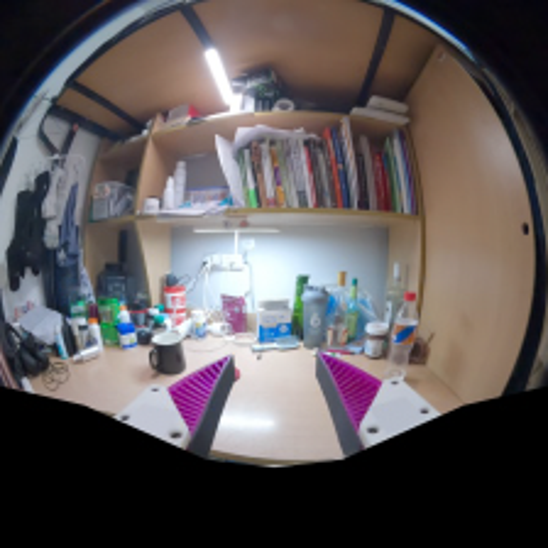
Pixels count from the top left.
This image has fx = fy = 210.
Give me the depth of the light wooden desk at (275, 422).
Approx. 0.358 m.
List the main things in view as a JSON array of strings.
["desk", "black mug", "row of books", "shelf", "bottles", "clear bottle with red cap", "grey bottle", "jar", "blue and white box", "hanging clothes", "light", "cables", "gripper fingers"]
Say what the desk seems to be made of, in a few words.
Light-coloured wood or wood laminate
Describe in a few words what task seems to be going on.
Unclear; perhaps handling items on a desk
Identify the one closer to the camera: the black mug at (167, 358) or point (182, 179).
The black mug at (167, 358).
